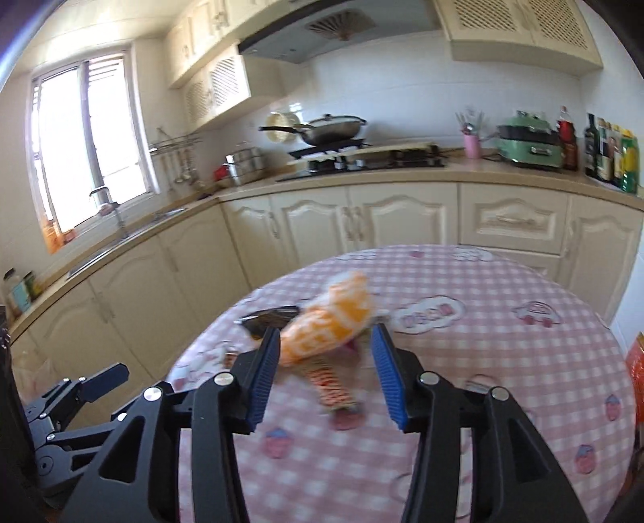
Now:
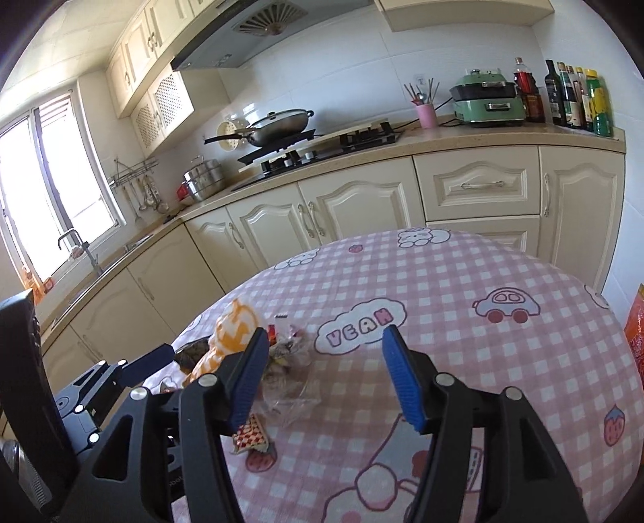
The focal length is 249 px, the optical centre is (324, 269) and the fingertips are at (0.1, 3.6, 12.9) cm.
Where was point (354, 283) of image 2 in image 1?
[418, 281]
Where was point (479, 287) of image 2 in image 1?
[517, 298]
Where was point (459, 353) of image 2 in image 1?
[505, 342]
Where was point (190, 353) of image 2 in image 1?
[263, 319]
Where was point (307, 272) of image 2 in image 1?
[374, 267]
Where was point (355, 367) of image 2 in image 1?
[427, 345]
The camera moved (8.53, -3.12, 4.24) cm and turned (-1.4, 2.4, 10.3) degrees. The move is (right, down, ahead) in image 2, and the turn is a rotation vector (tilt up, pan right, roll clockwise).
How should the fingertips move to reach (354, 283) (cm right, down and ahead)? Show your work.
Match in image 1: (418, 281)
Lens distortion: too large to triangulate
Depth: about 30.4 cm
Right of the camera = (x - centre x) * depth / focal length = (354 - 324) * 30.4 / 249 = 3.7 cm
Down from the camera = (y - centre y) * depth / focal length = (283 - 269) * 30.4 / 249 = 1.7 cm
From the fingertips = (right, down, depth) - fingertips = (3.7, 1.7, 30.4) - (0.1, 3.6, 12.9) = (3.6, -1.9, 17.5) cm
If I closed now, would that point be between the fingertips? no
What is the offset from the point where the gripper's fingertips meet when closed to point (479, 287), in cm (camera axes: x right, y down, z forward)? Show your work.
Match in image 1: (517, 298)
Lens distortion: too large to triangulate
Depth: about 22.0 cm
Right of the camera: about 15.9 cm
Down from the camera: about 1.8 cm
From the fingertips = (right, down, depth) - fingertips = (15.9, 1.8, 22.0) - (0.1, 3.6, 12.9) = (15.8, -1.8, 9.1) cm
If I closed now, would that point be between the fingertips? no
